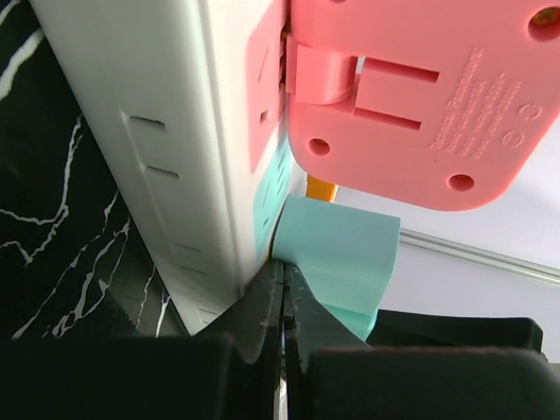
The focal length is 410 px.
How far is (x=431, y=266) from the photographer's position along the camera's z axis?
3.162 ft

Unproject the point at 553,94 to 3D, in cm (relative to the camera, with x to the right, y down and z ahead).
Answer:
(4.8, -2.0, 7.2)

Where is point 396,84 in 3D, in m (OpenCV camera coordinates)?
(0.023, -0.025, 0.082)

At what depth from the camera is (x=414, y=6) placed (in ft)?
0.224

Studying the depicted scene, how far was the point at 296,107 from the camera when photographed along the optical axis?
98 millimetres

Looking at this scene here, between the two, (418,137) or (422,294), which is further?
(422,294)

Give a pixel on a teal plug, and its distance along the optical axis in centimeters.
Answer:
[334, 251], 13.7 centimeters

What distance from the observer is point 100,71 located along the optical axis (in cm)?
6.5

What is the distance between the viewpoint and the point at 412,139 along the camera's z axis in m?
0.092

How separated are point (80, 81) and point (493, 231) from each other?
3.135ft

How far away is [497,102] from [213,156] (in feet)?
0.177

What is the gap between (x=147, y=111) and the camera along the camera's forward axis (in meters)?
0.069

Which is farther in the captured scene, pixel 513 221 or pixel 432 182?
pixel 513 221

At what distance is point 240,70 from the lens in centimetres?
6.8

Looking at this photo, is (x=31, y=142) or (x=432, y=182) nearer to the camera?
(x=31, y=142)

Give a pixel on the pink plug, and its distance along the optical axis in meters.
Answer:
[445, 71], 0.076 meters

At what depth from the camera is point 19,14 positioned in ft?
0.204

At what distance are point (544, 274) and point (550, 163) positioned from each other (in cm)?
37.6

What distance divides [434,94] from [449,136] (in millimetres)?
11
